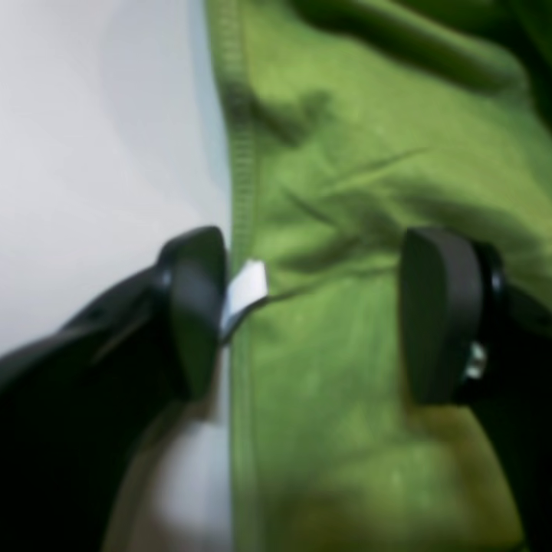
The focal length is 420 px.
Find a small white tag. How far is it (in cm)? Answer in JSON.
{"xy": [249, 284], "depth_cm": 10.9}
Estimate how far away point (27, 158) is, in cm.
10.0
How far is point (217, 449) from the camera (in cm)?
11.1
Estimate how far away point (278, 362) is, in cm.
11.5
